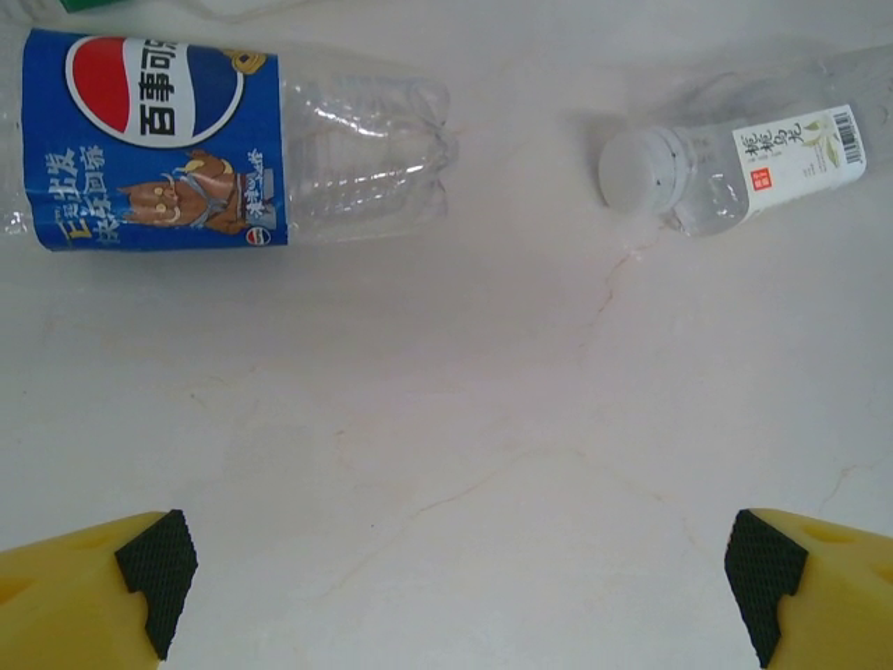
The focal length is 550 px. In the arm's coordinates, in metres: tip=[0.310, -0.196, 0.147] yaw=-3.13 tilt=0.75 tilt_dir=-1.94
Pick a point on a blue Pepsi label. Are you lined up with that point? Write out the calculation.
Blue Pepsi label: at (237, 147)
Where the gripper would land if lowered straight down: (346, 499)
Offset right in the image: about -0.047 m
Offset up in the image: about 0.114 m
Image right, in the arm's axes = (cos(yaw), sin(yaw)) = (cos(-3.13), sin(-3.13)) = (-1.000, -0.012)
Image up, in the arm's axes = (-sin(yaw), cos(yaw)) = (0.012, -1.000)
Move = offset right * image right + offset up * image up = -0.047 * (-1.000, -0.012) + 0.114 * (0.012, -1.000) = (0.048, -0.113) m
Goal = tip + move = (0.310, -0.196) + (0.048, -0.113) = (0.358, -0.309) m
Length of the move = sqrt(0.048^2 + (-0.113)^2) = 0.123 m
Lined up (within 0.02 m)? 0.123 >= 0.02, so no
